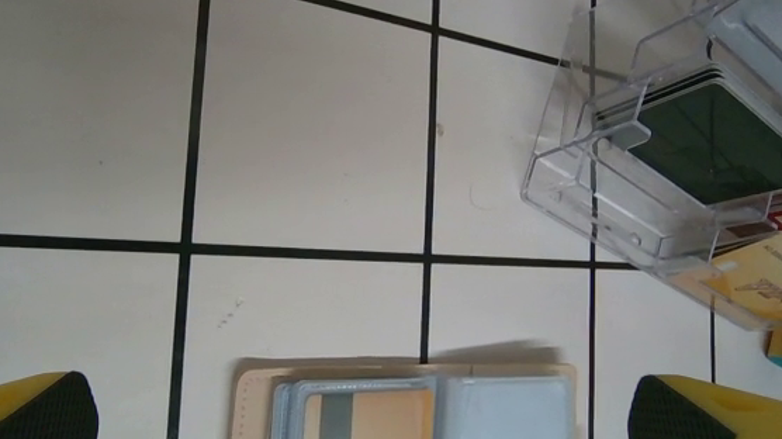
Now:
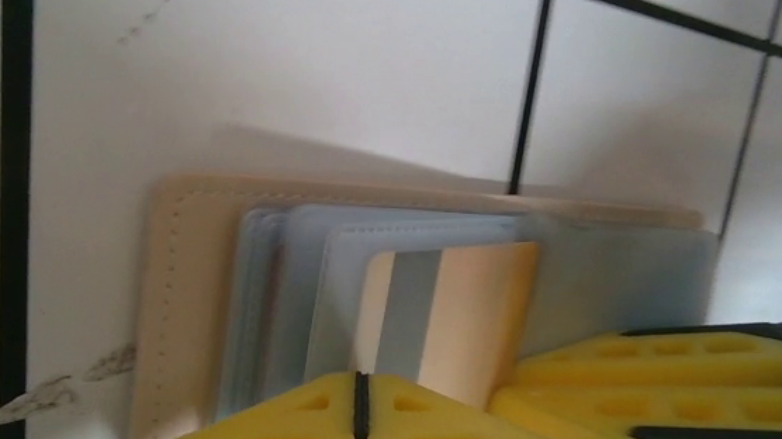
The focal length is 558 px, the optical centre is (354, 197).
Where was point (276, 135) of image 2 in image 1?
[289, 358]
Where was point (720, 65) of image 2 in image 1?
[560, 280]
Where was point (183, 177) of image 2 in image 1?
[246, 383]
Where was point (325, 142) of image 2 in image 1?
[313, 359]
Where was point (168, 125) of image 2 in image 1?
[239, 359]
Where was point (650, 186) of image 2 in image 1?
[524, 360]
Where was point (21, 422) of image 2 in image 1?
out of view
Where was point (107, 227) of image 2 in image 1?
[213, 410]
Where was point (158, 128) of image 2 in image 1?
[235, 361]
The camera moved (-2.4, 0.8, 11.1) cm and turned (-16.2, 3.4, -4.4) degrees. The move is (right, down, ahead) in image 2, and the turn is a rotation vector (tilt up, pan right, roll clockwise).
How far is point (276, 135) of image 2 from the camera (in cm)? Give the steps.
In image 1: (289, 358)
Lens distortion: small
Corrected for the turn = (289, 358) rotated by (16.2, -3.4, 4.4) degrees = (252, 190)
Parallax in y = 190 − 135 = 55 px
Pixels from centre = 190 − 197 = -7 px
Depth = (focal length × move down − pixels from centre × move ahead) ÷ parallax = (558 × 0.8 − (-7) × 11.1) ÷ 55 = (446.4 − (-77.7)) ÷ 55 = 524.1 ÷ 55 = 9.5 cm
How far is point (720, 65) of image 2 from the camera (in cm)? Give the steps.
In image 1: (560, 280)
Lens distortion: small
Corrected for the turn = (560, 280) rotated by (16.2, -3.4, 4.4) degrees = (521, 135)
Parallax in x = 521 − 720 = -199 px
Pixels from centre = 521 − 354 = 167 px
Depth = (focal length × move right − pixels from centre × move ahead) ÷ parallax = (558 × (-2.4) − 167 × 11.1) ÷ (-199) = (-1339.2 − 1853.7) ÷ (-199) = -3192.9 ÷ (-199) = 16.0 cm
